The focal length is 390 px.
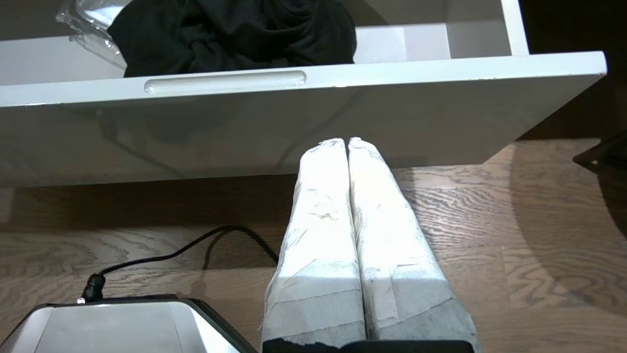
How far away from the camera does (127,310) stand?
1.876 feet

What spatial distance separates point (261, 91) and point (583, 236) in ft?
2.651

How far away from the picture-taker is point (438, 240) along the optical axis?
0.811 metres

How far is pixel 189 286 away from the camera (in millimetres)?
813

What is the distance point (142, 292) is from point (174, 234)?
0.136 m

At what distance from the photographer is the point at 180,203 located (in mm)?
860

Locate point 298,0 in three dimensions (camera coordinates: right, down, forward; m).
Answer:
(-0.014, -0.168, 0.373)

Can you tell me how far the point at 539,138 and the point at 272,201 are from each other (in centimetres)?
60.1

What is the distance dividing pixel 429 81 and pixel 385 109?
5.2 centimetres

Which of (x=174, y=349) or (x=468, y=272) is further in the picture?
(x=468, y=272)

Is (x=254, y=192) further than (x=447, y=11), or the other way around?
(x=254, y=192)

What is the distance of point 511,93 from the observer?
30.6 centimetres

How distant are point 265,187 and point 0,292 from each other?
0.608 m

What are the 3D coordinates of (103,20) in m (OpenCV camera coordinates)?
(-0.272, -0.202, 0.502)

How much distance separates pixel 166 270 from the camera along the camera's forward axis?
823 millimetres

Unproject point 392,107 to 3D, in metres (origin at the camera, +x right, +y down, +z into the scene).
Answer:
(0.065, -0.057, 0.322)

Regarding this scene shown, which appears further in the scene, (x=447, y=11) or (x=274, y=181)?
(x=274, y=181)

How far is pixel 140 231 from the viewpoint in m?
0.848

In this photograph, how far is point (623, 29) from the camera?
3.002 ft

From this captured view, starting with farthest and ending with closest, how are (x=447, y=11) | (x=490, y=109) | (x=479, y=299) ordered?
(x=479, y=299) > (x=447, y=11) > (x=490, y=109)

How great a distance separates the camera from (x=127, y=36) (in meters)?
0.442

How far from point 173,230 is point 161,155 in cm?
47.2

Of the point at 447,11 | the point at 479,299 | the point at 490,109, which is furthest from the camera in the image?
the point at 479,299
